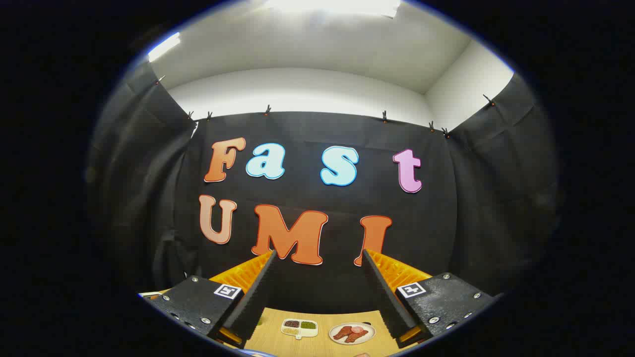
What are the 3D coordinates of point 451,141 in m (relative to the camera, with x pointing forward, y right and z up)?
(0.670, 0.734, 0.281)

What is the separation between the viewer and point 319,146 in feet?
2.57

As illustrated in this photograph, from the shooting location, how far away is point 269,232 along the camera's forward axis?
2.350 ft

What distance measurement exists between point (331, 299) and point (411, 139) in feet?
3.50

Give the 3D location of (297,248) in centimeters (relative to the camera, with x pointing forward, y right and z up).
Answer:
(69.1, -11.0, -33.7)

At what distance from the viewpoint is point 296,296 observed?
0.65m

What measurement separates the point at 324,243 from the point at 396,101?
1.52 m

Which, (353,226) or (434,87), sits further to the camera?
(434,87)

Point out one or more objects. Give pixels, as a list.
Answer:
- small white divided tray [299, 327]
- round white plate [352, 333]
- black cloth wall [476, 208]

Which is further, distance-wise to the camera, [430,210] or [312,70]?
[312,70]

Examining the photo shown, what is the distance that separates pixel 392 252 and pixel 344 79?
168.1 centimetres

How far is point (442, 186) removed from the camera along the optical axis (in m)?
0.68

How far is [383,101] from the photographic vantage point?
4.041 ft

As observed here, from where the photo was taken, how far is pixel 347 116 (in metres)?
0.82

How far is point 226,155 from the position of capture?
840mm

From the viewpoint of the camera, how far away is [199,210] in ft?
2.68

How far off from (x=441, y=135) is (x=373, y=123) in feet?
1.41

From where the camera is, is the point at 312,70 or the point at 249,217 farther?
the point at 312,70
